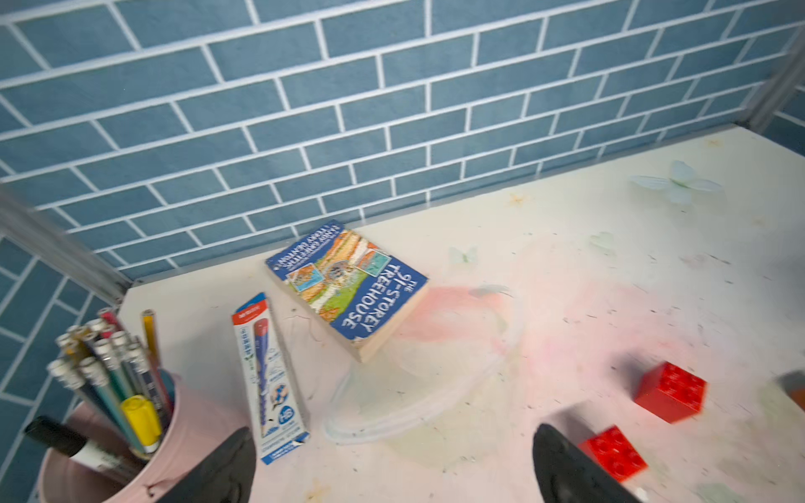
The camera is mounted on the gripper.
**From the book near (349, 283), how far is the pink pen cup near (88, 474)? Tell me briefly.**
My estimate is 27 cm.

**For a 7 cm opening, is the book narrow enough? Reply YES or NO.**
NO

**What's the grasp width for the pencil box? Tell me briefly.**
Just about 6 cm.

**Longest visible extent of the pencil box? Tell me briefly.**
20 cm or so.

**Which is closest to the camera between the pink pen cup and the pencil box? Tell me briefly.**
The closer one is the pink pen cup.

